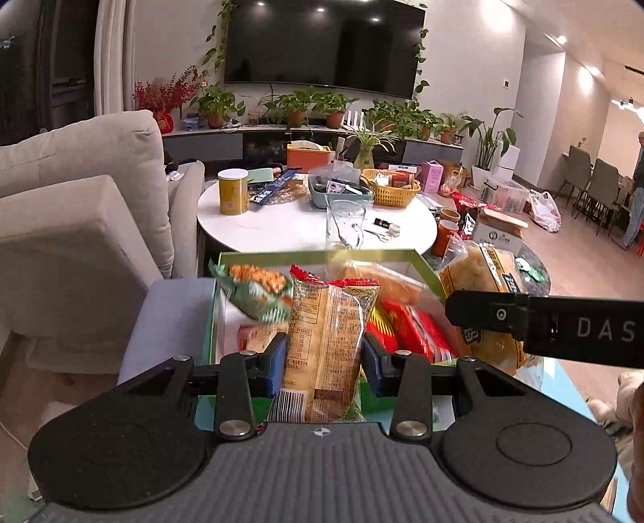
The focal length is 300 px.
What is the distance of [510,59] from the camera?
2.171 meters

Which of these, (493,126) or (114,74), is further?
(493,126)

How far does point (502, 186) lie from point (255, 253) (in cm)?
260.7

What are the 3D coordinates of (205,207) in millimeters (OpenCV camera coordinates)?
(-343, -187, 834)

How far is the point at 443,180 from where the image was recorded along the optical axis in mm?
2389

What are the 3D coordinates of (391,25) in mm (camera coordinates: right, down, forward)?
(567, -1991, 1804)

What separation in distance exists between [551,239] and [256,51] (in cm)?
282.3

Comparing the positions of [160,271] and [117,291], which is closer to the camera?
[117,291]

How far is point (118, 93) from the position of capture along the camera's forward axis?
140.8cm

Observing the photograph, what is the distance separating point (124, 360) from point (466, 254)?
13.89 inches

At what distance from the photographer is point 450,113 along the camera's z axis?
2.415 metres

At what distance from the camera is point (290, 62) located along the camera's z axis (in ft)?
6.126

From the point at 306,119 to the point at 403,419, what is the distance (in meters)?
2.379

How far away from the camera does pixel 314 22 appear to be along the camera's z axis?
1696 millimetres

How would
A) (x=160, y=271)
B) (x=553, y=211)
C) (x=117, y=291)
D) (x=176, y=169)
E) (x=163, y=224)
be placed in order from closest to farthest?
(x=117, y=291) < (x=163, y=224) < (x=160, y=271) < (x=176, y=169) < (x=553, y=211)

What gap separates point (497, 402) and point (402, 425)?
0.027 metres

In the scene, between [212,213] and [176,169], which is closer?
[212,213]

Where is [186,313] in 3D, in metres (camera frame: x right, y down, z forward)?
(-0.176, 0.056, 0.365)

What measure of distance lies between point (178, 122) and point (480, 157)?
9.088 feet

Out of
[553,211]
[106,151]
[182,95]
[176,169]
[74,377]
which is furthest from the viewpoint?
[553,211]

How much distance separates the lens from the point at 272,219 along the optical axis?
2.640 feet

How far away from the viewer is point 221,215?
2.631ft

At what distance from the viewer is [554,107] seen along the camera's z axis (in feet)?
8.529
